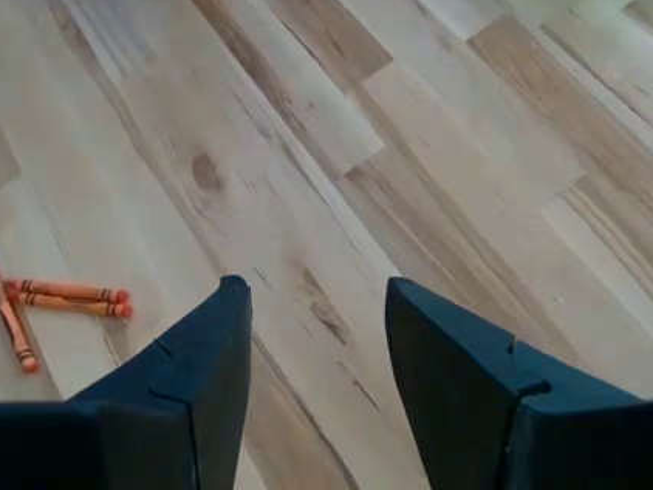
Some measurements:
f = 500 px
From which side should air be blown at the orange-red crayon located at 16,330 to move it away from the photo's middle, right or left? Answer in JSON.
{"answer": "right"}
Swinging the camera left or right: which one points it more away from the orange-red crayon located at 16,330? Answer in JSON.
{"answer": "right"}
